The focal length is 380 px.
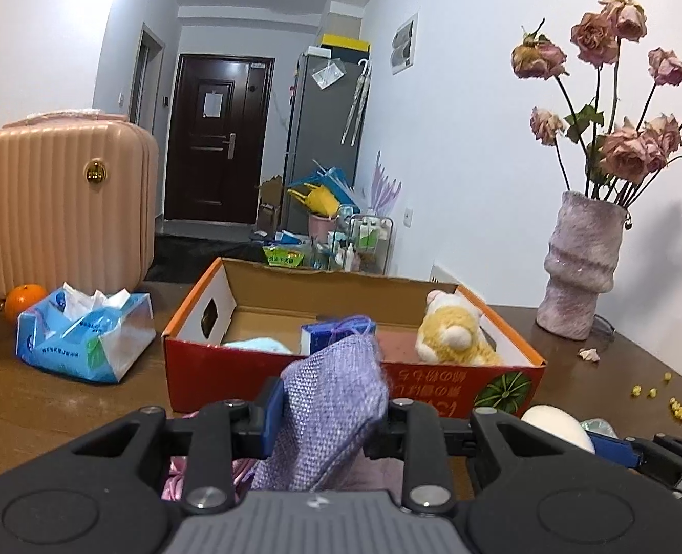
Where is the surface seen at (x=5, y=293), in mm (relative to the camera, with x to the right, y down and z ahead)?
(-439, 16, 360)

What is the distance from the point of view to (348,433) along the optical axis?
0.104 meters

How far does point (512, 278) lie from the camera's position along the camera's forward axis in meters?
1.074

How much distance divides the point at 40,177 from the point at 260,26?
4.493 m

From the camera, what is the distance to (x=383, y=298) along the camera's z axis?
50.7 cm

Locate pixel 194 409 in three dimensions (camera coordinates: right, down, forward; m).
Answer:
(-0.118, 0.107, 0.281)

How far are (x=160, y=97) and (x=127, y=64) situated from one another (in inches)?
40.65

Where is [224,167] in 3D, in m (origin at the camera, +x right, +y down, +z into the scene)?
(-1.385, -1.326, 4.313)

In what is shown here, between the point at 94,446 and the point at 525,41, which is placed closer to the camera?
the point at 94,446

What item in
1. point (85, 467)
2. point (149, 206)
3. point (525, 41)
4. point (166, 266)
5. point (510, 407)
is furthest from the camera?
point (166, 266)

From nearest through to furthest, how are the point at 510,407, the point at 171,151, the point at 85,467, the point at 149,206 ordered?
the point at 85,467, the point at 510,407, the point at 149,206, the point at 171,151

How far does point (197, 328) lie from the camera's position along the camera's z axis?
33.0 cm

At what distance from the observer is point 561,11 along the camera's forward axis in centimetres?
76.2

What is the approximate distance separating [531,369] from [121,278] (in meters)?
0.450

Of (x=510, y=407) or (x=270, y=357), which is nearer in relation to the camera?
(x=270, y=357)

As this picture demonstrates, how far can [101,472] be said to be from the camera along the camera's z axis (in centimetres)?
5.6

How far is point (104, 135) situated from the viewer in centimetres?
34.6

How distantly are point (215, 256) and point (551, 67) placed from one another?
1.092 metres

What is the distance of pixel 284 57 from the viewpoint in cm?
397.0

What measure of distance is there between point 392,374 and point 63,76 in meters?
2.873

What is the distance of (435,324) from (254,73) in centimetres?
455.8

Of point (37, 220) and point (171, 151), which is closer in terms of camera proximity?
point (37, 220)

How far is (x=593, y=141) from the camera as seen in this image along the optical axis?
45.6 centimetres
